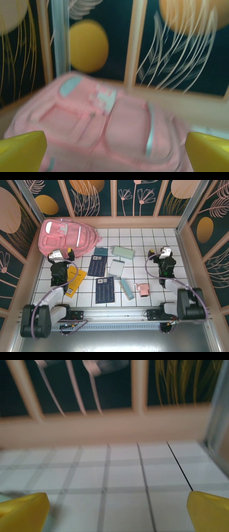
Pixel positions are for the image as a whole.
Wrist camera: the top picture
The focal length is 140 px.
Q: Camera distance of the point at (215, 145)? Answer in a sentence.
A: The depth at the point at (215, 145) is 7.2 cm.
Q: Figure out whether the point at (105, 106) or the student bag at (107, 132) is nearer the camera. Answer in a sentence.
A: Between the student bag at (107, 132) and the point at (105, 106), the lens is nearest to the student bag at (107, 132).
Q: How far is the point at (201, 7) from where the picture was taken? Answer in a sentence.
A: The camera sees the point at (201, 7) at a depth of 40.8 cm.
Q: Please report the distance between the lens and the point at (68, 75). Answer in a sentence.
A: Looking through the camera, the point at (68, 75) is about 46.2 cm away.
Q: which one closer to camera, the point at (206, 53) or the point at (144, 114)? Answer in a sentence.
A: In the depth comparison of the point at (206, 53) and the point at (144, 114), the closer one is the point at (144, 114).
